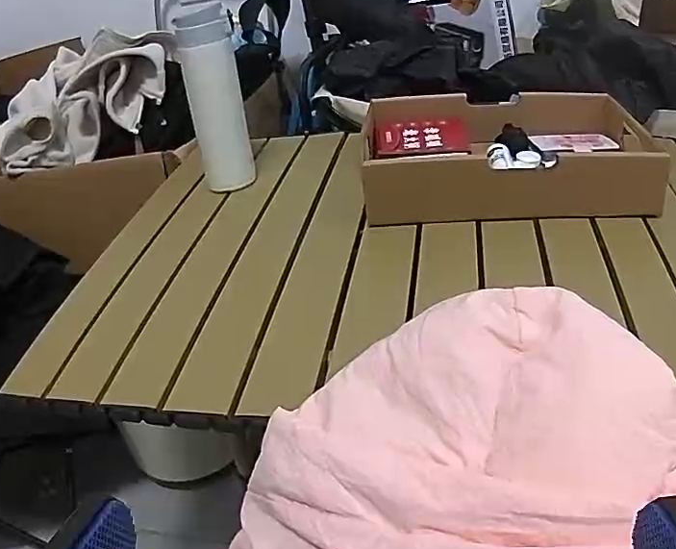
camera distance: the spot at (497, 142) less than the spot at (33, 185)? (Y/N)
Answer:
Y
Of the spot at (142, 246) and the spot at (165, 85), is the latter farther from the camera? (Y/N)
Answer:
Y
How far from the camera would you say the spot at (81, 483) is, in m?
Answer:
0.972 m
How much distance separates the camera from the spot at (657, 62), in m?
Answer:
0.708 m
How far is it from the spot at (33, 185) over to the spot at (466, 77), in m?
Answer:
0.731 m
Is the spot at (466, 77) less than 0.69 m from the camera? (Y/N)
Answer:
N
